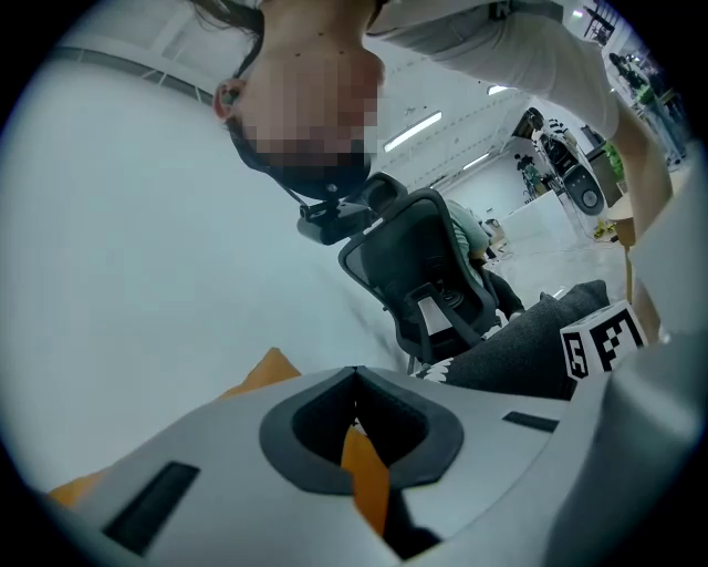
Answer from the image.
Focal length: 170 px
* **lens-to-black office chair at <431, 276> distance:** 69.6 cm
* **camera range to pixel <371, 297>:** 139.2 cm
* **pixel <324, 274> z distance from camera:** 96.4 cm
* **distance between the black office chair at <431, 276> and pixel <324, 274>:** 58.0 cm
